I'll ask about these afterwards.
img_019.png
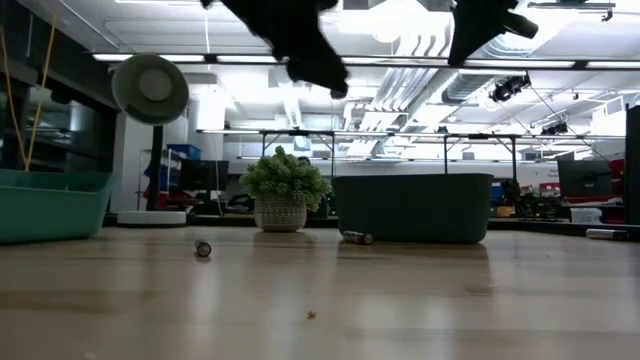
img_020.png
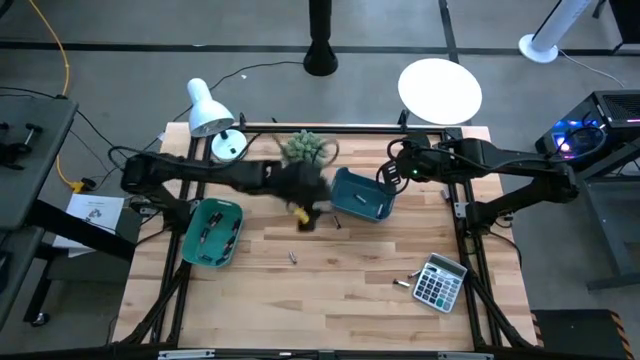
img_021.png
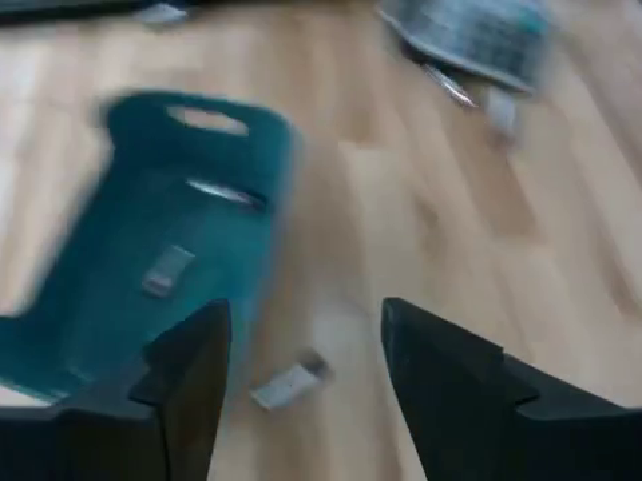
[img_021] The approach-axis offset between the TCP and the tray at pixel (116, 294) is 18 cm.
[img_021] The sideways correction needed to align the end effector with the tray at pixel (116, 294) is 12 cm left.
